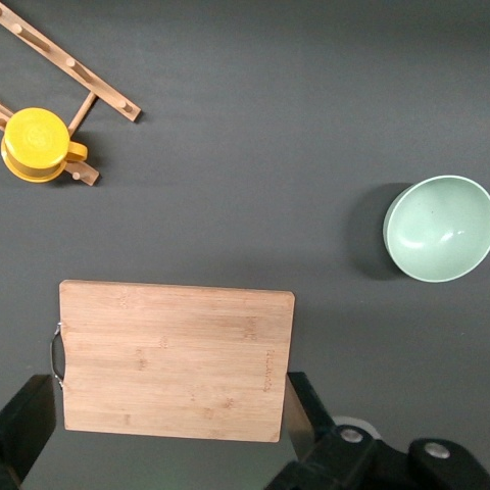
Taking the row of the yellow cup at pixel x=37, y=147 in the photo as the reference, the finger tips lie below it.
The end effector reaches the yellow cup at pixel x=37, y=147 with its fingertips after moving 6.4 inches to the left, 5.9 inches up and 10.8 inches forward.
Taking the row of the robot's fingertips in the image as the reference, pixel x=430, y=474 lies below it.
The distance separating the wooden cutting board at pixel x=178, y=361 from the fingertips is 16.7 inches.
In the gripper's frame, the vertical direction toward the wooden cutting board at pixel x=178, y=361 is down.
